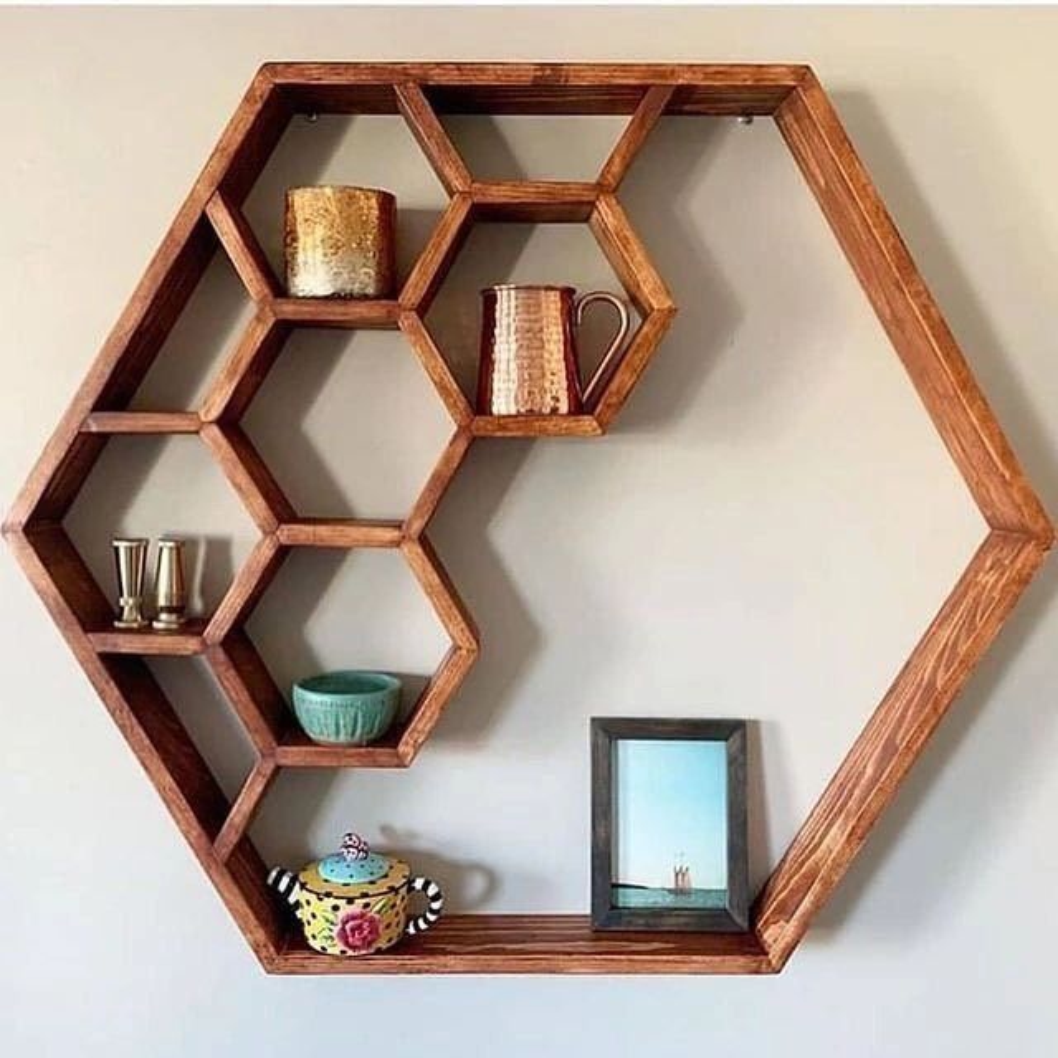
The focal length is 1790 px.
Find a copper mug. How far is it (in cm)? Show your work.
Pixel: (538, 349)
Endpoints: (483, 414), (592, 291)
Apparent span = √((592 − 483)² + (414 − 291)²) = 164 px
Real span ≈ 12.9 cm
Distance from the camera = focal length × real span / apparent span = 1790 × 12.9 / 164 = 140.8 cm
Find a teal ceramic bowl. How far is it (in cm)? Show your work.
Pixel: (346, 706)
Endpoints: (295, 710), (399, 703)
Apparent span = √((399 − 295)² + (710 − 703)²) = 104 px
Real span ≈ 8.4 cm
Distance from the camera = focal length × real span / apparent span = 1790 × 8.4 / 104 = 144.6 cm
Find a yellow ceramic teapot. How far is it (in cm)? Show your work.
Pixel: (356, 900)
Endpoints: (268, 883), (442, 906)
Apparent span = √((442 − 268)² + (906 − 883)²) = 176 px
Real span ≈ 14.2 cm
Distance from the camera = focal length × real span / apparent span = 1790 × 14.2 / 176 = 144.4 cm
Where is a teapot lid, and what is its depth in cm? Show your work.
Pixel: (352, 863)
Endpoints: (319, 867), (389, 860)
Apparent span = √((389 − 319)² + (867 − 860)²) = 70 px
Real span ≈ 5.7 cm
Distance from the camera = focal length × real span / apparent span = 1790 × 5.7 / 70 = 145.8 cm
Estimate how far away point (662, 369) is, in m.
1.505
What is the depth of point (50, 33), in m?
1.490
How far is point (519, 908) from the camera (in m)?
1.541
